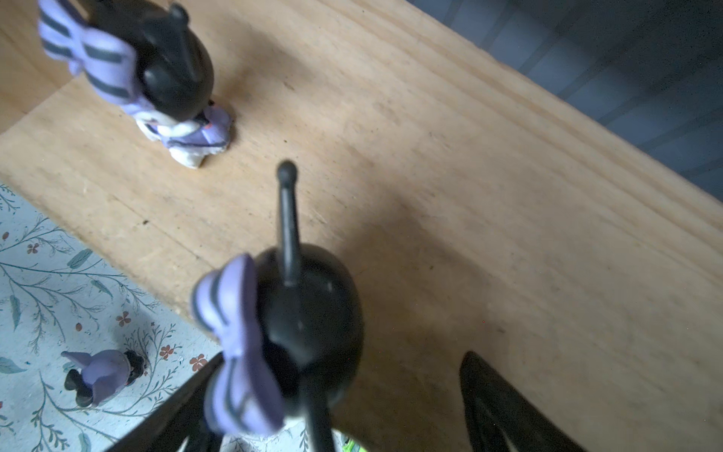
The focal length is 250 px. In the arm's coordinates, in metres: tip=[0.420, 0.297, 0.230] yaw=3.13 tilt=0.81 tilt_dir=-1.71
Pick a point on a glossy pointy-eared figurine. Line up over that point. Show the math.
Glossy pointy-eared figurine: at (162, 96)
Spot straight below the gripper: (344, 363)
Offset right in the picture ≈ -0.062 m
Offset up in the picture ≈ 0.076 m
Picture right, in the arm's axes = (cos(yaw), sin(yaw)) = (cos(3.13), sin(3.13)) = (-1.000, 0.012)
Picture up, in the arm's axes = (-sin(yaw), cos(yaw)) = (-0.012, -1.000)
Move = offset right × picture right + offset up × picture up = -0.062 × (-1.000, 0.012) + 0.076 × (-0.012, -1.000) = (0.061, -0.077) m
Target = tip + move = (0.420, 0.297) + (0.061, -0.077) = (0.481, 0.220) m
Length of the move = √(0.061² + (-0.077)²) = 0.098 m
Lined up to begin with (within 0.02 m)? 0.098 ≥ 0.02, so no
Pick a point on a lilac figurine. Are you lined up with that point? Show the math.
Lilac figurine: at (111, 369)
Spot straight below the gripper: (344, 363)
Offset right in the picture ≈ -0.186 m
Offset up in the picture ≈ -0.025 m
Picture right, in the arm's axes = (cos(yaw), sin(yaw)) = (cos(3.13), sin(3.13)) = (-1.000, 0.012)
Picture up, in the arm's axes = (-sin(yaw), cos(yaw)) = (-0.012, -1.000)
Move = offset right × picture right + offset up × picture up = -0.186 × (-1.000, 0.012) + (-0.025) × (-0.012, -1.000) = (0.186, 0.023) m
Target = tip + move = (0.420, 0.297) + (0.186, 0.023) = (0.606, 0.320) m
Length of the move = √(0.186² + 0.023²) = 0.187 m
Lined up (within 0.02 m)? 0.187 ≥ 0.02, so no
